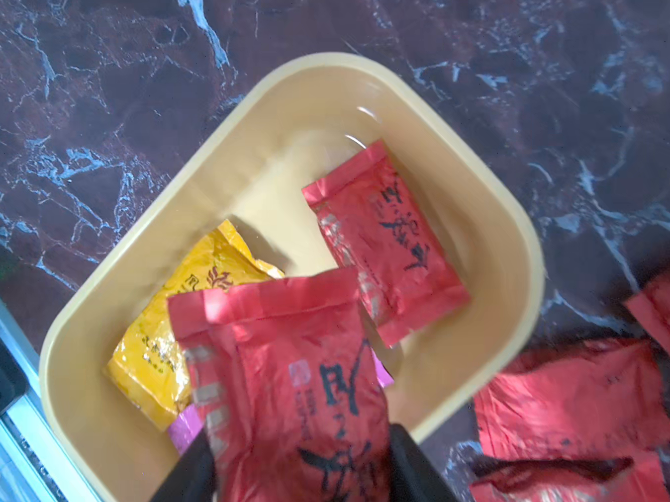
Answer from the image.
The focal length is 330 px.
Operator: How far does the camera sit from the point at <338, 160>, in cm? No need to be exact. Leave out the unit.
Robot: 22
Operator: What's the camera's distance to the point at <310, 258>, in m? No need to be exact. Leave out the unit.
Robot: 0.22
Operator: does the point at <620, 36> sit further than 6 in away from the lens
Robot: yes
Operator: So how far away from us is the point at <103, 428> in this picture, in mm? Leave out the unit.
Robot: 184
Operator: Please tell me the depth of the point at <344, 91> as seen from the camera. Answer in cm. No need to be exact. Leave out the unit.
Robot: 18
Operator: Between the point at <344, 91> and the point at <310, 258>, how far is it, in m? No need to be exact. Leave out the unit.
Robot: 0.10
